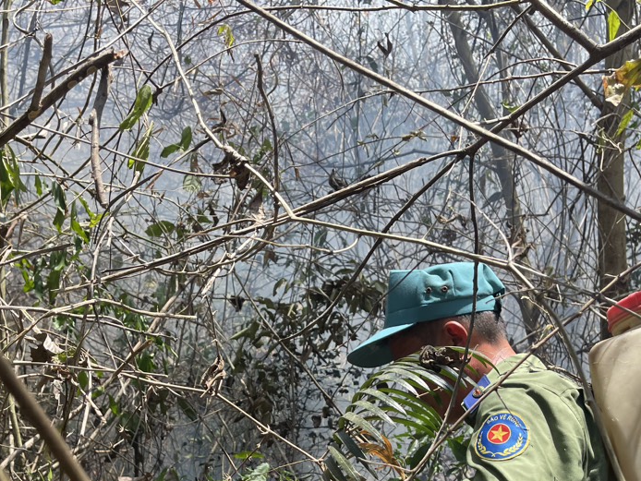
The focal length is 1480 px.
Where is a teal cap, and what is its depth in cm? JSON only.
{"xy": [429, 303], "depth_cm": 244.3}
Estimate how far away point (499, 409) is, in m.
2.125
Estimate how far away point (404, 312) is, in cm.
247.8
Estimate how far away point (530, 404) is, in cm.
215.4
